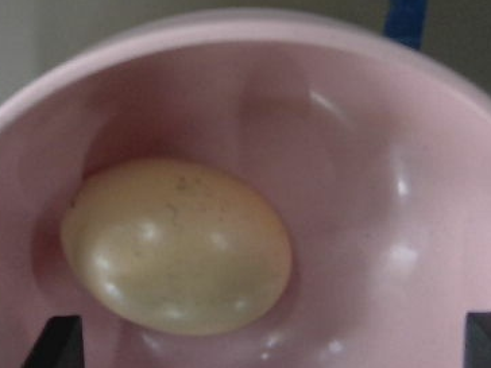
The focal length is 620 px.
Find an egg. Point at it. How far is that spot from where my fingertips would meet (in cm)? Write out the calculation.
Where the fingertips would meet: pixel (269, 328), depth ≈ 16.0 cm
Egg: pixel (170, 240), depth ≈ 14.7 cm
Ahead = object depth - fingertip depth = 14.7 - 16.0 = -1.3 cm
Right of the fingertips ≈ -2.4 cm
Down from the fingertips ≈ -2.6 cm
Straight-line distance = √(ahead² + right² + down²) = √((-1.3)² + (-2.4)² + (-2.6)²) = 3.8 cm
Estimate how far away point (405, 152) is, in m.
0.149
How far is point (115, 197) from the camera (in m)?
0.148
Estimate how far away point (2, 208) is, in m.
0.140
